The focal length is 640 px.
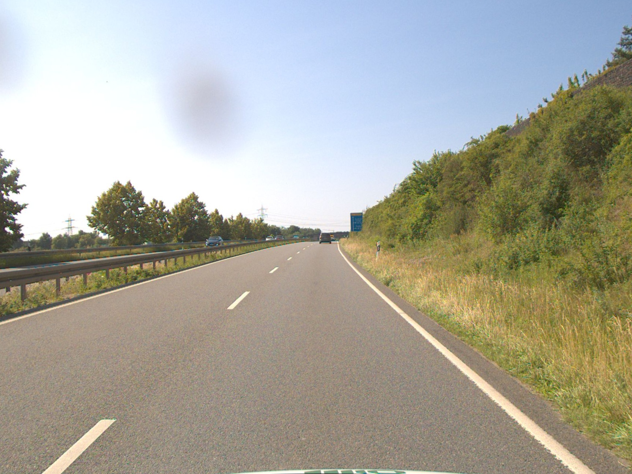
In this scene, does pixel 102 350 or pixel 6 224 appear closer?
pixel 102 350

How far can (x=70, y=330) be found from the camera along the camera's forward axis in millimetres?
10326

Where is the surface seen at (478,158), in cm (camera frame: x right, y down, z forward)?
(834, -380, 3260)

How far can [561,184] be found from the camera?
62.6 ft

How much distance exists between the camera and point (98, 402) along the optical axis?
5.82 meters

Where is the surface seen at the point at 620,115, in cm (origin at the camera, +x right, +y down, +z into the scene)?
(901, -343, 1879)

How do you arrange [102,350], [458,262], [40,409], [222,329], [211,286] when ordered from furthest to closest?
[458,262] → [211,286] → [222,329] → [102,350] → [40,409]

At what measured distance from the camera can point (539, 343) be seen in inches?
302

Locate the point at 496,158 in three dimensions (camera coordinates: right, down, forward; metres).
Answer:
(9.07, -3.75, 31.96)

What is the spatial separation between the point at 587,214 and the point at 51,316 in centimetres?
1312

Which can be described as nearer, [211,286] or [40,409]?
[40,409]

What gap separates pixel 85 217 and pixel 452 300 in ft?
204

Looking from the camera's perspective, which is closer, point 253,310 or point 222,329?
point 222,329

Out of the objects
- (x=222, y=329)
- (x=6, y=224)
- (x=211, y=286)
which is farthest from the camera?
(x=6, y=224)

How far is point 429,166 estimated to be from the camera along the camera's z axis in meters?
40.5

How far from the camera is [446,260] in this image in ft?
84.8

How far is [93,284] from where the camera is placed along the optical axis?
768 inches

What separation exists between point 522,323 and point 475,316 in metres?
1.12

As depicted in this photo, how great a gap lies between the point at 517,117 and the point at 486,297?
1490 inches

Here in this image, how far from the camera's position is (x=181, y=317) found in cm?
1192

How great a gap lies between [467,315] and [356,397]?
16.1 feet

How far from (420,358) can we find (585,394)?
2.64 m

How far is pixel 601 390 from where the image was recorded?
5481mm
